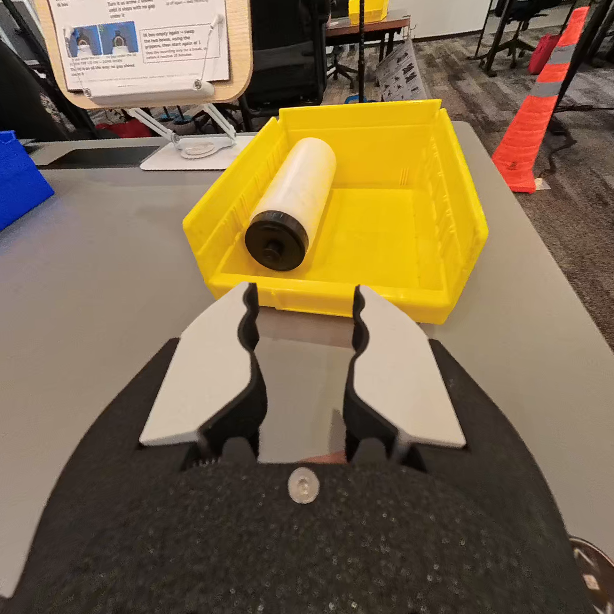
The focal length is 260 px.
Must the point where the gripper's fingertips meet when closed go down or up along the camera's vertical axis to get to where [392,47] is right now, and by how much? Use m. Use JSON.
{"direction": "up", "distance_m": 1.828}

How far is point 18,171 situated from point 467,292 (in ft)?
2.346

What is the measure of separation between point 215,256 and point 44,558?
215 millimetres

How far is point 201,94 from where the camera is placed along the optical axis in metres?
0.393

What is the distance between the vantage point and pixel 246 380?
0.074 m

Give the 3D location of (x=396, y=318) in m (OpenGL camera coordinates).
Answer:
(0.035, -0.005, -0.100)

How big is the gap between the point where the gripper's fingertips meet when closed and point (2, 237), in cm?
57.2

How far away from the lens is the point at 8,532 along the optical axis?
16.9cm

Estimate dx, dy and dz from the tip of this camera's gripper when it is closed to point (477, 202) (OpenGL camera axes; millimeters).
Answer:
(118, 62, -35)

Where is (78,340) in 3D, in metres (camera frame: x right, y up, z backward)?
(-0.236, -0.035, -0.267)

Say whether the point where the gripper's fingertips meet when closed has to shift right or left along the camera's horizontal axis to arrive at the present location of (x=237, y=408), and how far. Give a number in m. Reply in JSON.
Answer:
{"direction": "left", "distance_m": 0.018}

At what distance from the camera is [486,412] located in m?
0.067

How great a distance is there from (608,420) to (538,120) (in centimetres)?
180.2

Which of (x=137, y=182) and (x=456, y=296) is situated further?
(x=137, y=182)

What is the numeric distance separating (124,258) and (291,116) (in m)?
0.302

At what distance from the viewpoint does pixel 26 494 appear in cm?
18.3

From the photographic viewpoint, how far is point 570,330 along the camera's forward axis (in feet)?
0.728

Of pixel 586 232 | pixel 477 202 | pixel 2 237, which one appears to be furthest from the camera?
pixel 586 232

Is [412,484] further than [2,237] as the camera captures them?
No

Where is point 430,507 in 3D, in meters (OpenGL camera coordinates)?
(0.022, -0.036, -0.046)

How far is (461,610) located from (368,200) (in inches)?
15.85

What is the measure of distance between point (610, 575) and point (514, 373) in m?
0.112

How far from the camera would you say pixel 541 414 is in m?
0.184

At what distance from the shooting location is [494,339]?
8.81 inches

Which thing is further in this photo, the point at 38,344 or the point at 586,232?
the point at 586,232

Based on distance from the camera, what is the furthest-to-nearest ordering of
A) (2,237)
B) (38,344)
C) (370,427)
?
(2,237), (38,344), (370,427)

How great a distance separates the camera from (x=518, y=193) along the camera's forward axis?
4.952ft
